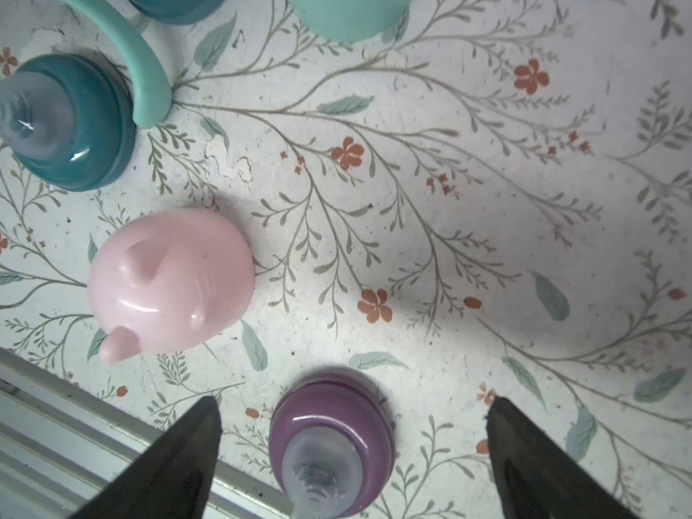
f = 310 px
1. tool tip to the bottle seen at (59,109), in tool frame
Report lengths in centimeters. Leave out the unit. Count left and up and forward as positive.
14.8, 7.3, 10.1
